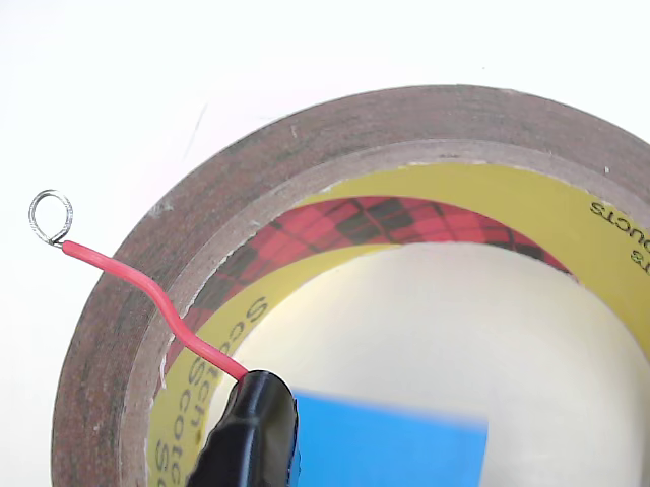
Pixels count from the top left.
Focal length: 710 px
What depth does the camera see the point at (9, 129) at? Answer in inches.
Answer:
9.6 in
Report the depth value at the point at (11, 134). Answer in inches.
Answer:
9.6 in
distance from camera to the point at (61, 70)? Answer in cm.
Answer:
25.5 cm
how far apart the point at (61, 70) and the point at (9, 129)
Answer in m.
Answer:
0.033 m
